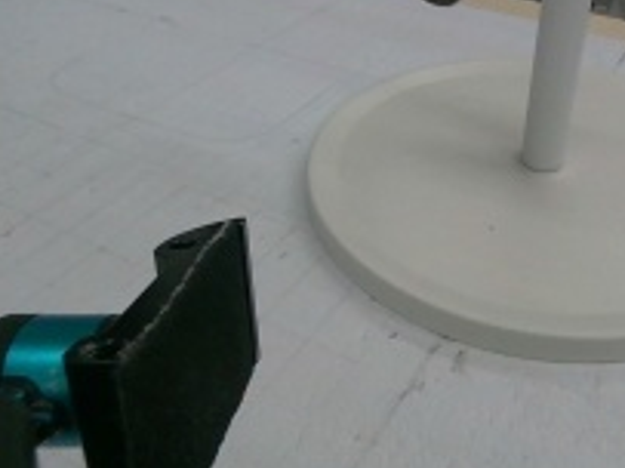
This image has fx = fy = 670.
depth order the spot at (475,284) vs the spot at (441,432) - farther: the spot at (475,284)
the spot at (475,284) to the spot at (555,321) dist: 30mm
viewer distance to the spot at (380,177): 278mm
